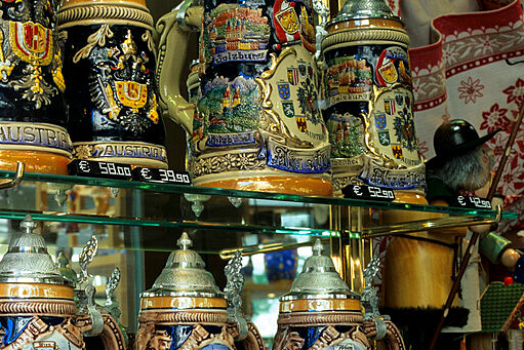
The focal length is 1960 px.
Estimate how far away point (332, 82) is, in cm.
178.5
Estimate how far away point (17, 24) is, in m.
1.503
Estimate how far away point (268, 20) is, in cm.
165.0
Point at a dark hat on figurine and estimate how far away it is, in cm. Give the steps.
Pixel: (456, 141)
Opposite edges: (426, 163), (498, 131)
Apparent size = √((498 − 426)² + (163 − 131)²) = 79 px
Physical size ≈ 7.6 cm
Distance = focal length × physical size / apparent size = 1960 × 7.6 / 79 = 188.6 cm
